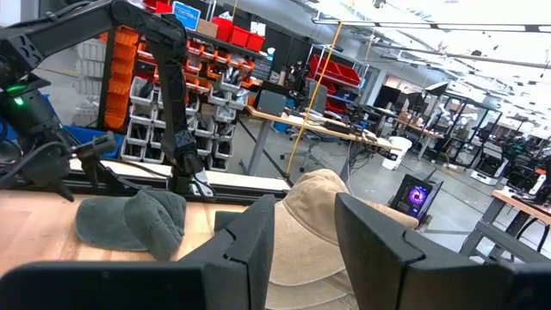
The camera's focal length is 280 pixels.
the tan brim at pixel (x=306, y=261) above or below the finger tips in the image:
Below.
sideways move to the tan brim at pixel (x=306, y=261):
Right 2.3 cm.
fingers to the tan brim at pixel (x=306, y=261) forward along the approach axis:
15.3 cm.
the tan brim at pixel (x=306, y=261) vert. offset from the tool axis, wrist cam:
Down 16.1 cm.
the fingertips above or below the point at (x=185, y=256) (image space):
Above.
